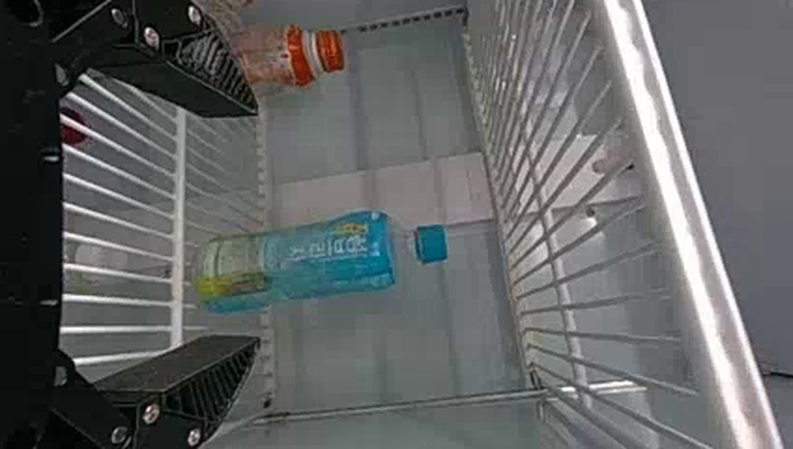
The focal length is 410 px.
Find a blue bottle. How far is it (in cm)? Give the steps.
Location: (326, 257)
Endpoints: (197, 277), (443, 238)
Span in pixels = sqrt((443 - 197)**2 + (277 - 238)**2) = 249 px
True span ~ 19.8 cm
Distance = focal length * true span / span in pixels = 410 * 19.8 / 249 = 32.6 cm
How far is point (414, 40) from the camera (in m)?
0.550
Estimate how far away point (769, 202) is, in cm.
32.9
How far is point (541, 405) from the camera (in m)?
0.367
